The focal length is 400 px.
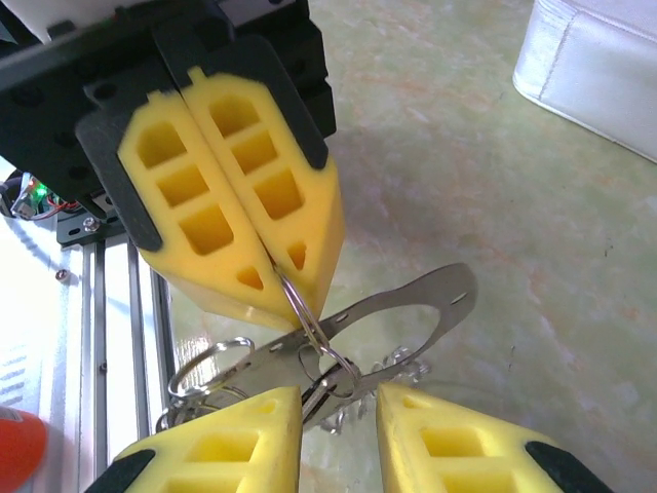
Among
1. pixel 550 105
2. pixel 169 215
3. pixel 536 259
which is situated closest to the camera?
pixel 169 215

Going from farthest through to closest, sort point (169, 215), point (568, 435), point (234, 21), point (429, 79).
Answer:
point (429, 79) > point (568, 435) > point (234, 21) > point (169, 215)

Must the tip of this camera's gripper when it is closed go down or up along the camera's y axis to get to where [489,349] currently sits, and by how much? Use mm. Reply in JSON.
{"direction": "down", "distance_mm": 34}

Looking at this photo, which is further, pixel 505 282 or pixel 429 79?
pixel 429 79

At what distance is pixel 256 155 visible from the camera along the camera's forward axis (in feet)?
0.330

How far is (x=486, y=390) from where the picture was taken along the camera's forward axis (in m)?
0.260

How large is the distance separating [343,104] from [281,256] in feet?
1.197

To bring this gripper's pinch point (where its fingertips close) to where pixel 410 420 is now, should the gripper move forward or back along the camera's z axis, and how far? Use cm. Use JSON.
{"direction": "back", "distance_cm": 2.1}

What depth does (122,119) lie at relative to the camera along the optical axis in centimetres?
9.7

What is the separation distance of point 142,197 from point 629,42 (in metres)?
0.370

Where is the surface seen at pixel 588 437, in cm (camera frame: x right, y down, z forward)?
(15.6, 11.5, 23.9)

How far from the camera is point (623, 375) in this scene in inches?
10.05

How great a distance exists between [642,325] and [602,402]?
65mm

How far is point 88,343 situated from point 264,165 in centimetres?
28.9

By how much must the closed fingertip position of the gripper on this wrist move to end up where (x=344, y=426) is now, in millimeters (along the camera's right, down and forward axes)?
(7, 80, 165)

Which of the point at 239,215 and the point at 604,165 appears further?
the point at 604,165

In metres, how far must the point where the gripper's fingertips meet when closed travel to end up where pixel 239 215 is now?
0.050

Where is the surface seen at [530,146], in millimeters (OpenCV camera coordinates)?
(183, -93, 365)

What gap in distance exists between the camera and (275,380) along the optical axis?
0.125m

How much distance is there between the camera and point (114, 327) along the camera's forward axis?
0.315 m

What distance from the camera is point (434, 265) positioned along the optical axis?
0.312 m

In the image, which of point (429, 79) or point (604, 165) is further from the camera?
point (429, 79)

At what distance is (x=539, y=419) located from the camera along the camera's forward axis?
0.247 meters

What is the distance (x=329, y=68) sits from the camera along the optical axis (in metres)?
0.461

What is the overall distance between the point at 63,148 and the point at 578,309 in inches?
12.28

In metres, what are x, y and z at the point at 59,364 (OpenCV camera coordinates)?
(-0.208, 0.089, 0.301)

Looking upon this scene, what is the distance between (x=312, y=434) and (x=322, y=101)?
0.205 meters
